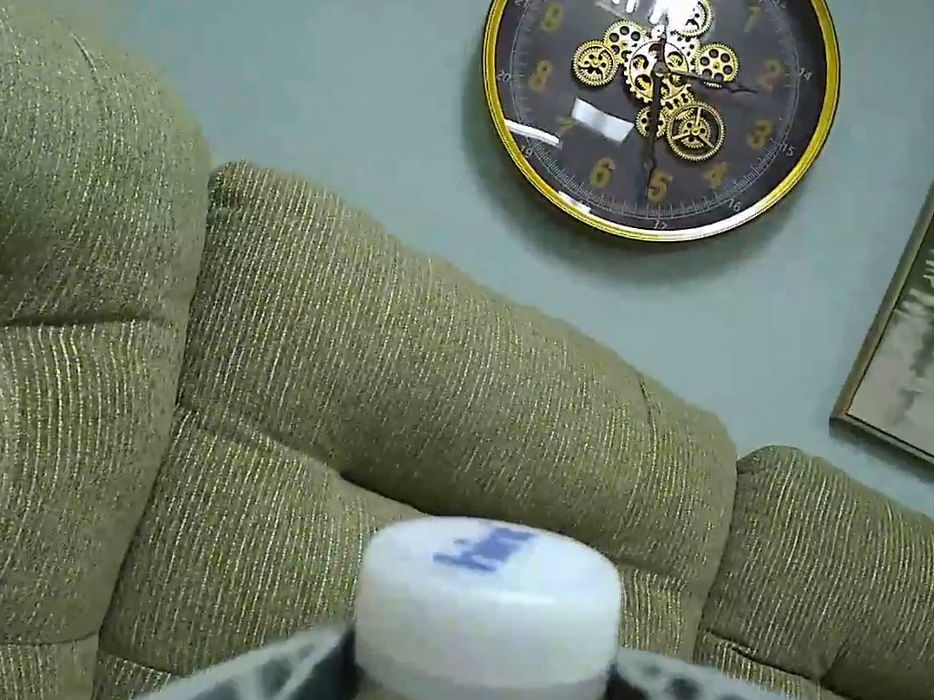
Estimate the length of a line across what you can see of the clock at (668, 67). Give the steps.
Actual size ≈ 59.3 cm
Edges: (483, 67), (838, 67)
Size in the image = 838 − 483 = 355 px
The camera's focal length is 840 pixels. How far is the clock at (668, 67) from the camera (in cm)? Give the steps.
Distance = focal length × actual size ÷ size in the image = 840 × 59.3 ÷ 355 = 140.3 cm
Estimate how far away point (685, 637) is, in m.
1.008
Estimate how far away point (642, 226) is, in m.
1.395
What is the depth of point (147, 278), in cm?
66.3
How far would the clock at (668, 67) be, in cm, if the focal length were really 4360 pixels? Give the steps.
Distance = focal length × actual size ÷ size in the image = 4360 × 59.3 ÷ 355 = 728.3 cm
